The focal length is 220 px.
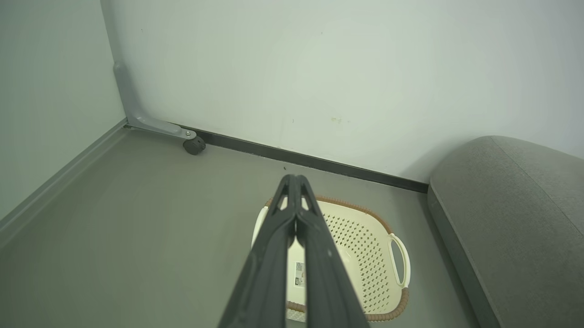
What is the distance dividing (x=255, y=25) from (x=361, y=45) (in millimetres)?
265

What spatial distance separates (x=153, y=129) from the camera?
676 mm

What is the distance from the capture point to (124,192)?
1.867 feet

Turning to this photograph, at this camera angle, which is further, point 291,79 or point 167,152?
point 167,152

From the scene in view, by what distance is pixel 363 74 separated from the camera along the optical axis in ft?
1.920

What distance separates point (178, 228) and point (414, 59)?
0.733 metres

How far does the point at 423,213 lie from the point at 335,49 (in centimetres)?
61.9

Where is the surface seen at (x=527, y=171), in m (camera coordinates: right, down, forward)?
(0.541, -0.007, 0.483)

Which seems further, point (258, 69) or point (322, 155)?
point (322, 155)

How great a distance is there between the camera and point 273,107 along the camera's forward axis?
2.203 feet

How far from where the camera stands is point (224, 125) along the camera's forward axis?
723 millimetres

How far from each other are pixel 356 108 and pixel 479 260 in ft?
1.643

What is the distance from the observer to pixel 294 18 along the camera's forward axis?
1.685 ft

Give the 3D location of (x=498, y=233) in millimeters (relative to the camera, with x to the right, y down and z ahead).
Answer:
(469, 134, 483)

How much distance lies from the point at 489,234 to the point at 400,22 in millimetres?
542

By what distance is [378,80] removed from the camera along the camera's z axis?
591 mm

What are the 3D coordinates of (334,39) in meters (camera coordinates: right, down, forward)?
(0.102, -0.335, 0.537)

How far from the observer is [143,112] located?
2.205 feet

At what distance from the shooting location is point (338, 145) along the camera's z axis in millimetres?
744

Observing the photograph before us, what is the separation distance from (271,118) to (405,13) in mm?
431
